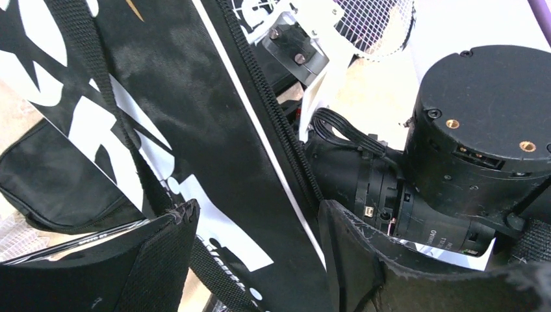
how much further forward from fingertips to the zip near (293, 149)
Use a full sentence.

To be level with the zip near (293, 149), the gripper must still advance 2.4 centimeters.

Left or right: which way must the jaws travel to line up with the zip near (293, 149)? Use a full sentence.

Relative to my fingers, the zip near (293, 149) is on my right.

